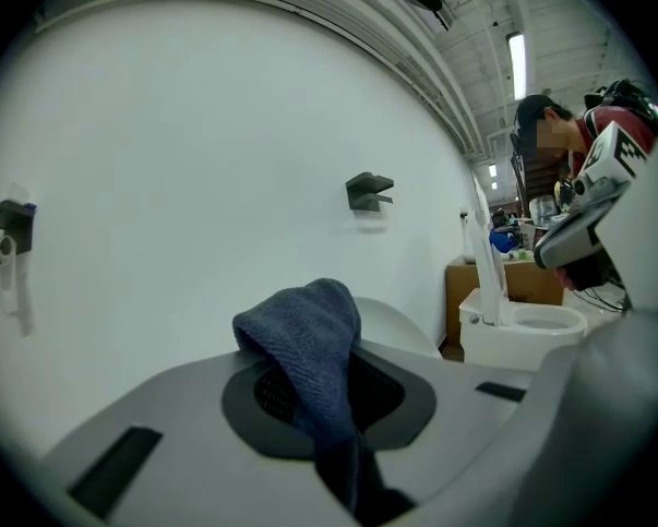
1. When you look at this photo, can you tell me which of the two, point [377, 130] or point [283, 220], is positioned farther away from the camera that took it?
Point [377, 130].
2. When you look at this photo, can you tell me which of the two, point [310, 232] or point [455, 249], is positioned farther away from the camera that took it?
Point [455, 249].
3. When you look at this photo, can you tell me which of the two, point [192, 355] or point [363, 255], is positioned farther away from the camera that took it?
Point [363, 255].
